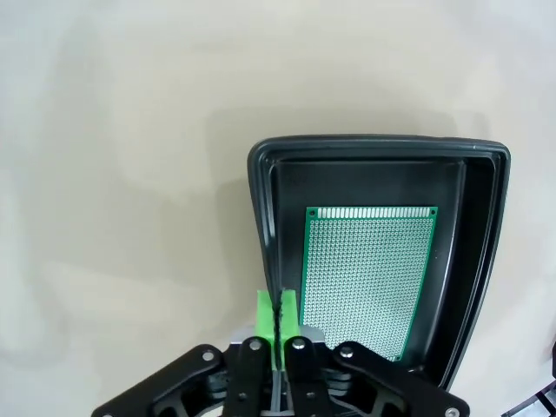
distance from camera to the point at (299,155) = 124 mm.
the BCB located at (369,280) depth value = 167 mm.
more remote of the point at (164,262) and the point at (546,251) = The point at (546,251).
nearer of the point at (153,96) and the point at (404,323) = The point at (153,96).
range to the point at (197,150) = 149 mm.
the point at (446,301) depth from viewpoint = 187 mm.
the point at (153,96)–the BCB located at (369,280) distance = 149 mm.
